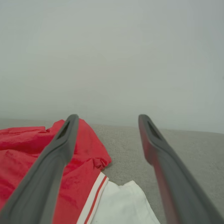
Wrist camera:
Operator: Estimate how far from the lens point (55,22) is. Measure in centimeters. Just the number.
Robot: 47.5
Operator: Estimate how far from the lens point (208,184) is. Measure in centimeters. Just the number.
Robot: 26.1
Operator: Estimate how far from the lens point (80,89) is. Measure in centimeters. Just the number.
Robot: 56.3
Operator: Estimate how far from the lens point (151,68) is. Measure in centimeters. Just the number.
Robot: 51.4
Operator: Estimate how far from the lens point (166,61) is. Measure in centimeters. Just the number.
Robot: 50.0
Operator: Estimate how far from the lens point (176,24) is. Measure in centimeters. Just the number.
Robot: 45.5
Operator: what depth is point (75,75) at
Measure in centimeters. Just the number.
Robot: 54.2
